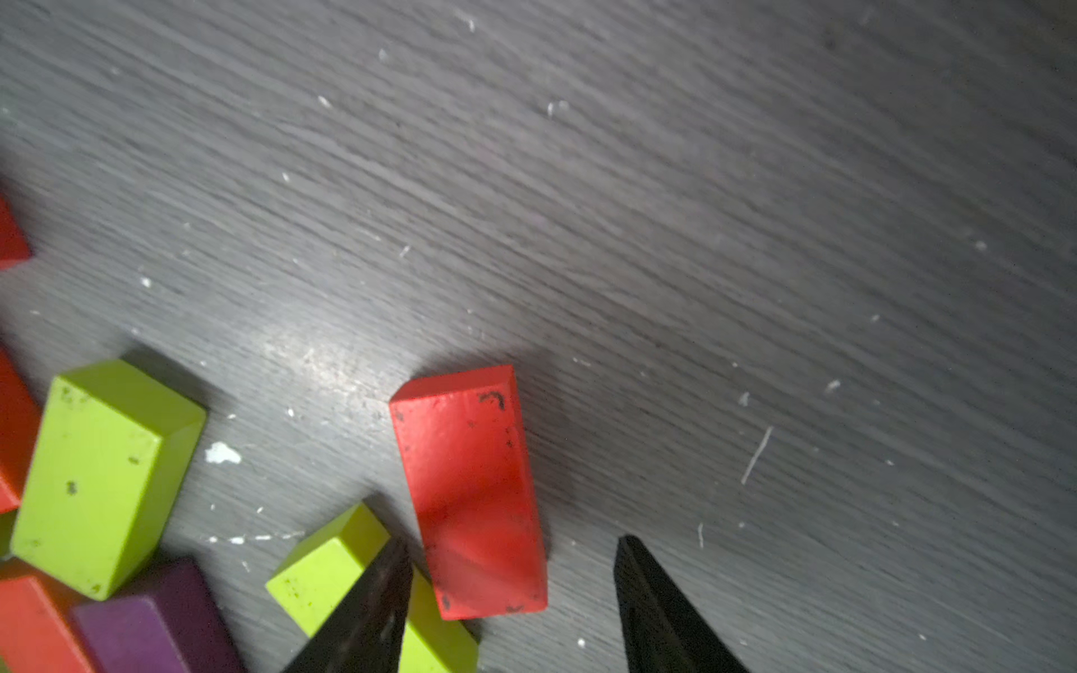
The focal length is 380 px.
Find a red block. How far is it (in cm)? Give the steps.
Position in the image: (458, 419)
Opposite edges: (414, 506), (533, 485)
Size in pixels = √((533 − 414)² + (506 − 485)²) = 121 px
Physical size ≈ 2.9 cm
Depth = focal length × physical size ÷ size in pixels = 380 × 2.9 ÷ 121 = 9.1 cm
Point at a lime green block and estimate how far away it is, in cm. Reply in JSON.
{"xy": [121, 428], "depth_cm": 9.6}
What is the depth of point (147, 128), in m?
0.09
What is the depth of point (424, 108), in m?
0.09
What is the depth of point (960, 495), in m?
0.10
